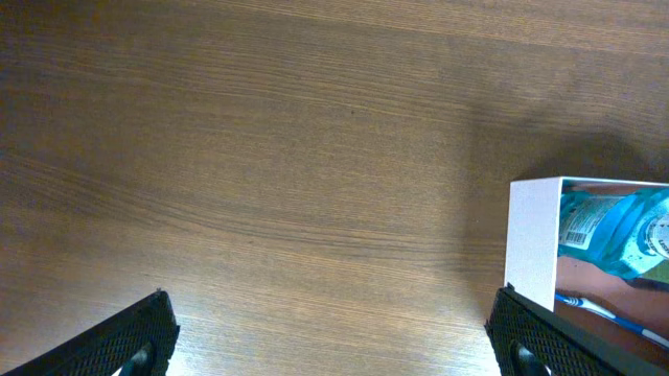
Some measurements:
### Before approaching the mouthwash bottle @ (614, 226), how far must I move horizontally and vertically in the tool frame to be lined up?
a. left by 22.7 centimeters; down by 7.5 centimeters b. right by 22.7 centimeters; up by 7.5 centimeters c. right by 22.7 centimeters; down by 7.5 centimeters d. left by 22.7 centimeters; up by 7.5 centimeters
c

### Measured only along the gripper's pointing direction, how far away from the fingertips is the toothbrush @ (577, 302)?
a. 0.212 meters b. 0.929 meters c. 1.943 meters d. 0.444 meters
a

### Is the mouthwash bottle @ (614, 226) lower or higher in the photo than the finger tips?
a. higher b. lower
a

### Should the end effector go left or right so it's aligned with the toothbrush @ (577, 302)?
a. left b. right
b

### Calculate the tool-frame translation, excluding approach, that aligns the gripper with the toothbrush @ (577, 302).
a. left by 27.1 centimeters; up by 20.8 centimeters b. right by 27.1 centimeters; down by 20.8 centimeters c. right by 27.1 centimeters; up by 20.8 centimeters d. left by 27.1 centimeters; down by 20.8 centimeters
b

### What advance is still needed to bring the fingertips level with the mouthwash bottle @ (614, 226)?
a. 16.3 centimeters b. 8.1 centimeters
a

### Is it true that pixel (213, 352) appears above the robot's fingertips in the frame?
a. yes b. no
b

